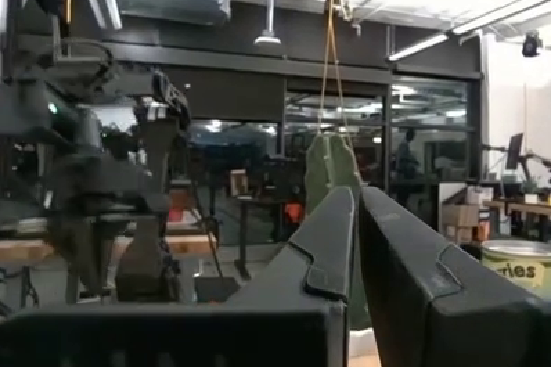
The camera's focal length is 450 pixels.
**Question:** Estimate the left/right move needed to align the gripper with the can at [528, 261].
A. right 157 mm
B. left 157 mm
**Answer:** A.

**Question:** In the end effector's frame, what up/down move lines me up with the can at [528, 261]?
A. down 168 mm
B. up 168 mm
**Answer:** A.

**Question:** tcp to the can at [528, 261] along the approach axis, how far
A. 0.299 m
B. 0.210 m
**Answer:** B.

